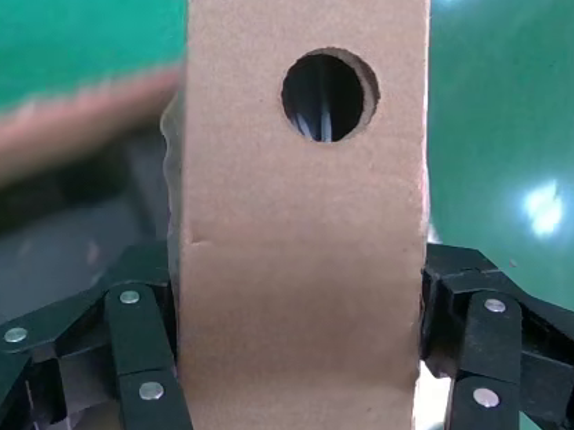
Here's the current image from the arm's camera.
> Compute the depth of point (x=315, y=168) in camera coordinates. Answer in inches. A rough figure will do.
approximately 5 in
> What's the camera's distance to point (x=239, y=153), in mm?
approximately 117 mm
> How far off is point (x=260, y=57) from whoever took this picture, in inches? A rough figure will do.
approximately 5 in
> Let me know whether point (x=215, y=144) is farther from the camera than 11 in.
no
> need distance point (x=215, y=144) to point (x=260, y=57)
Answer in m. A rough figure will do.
approximately 0.02 m
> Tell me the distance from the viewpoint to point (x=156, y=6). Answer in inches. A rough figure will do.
approximately 23 in
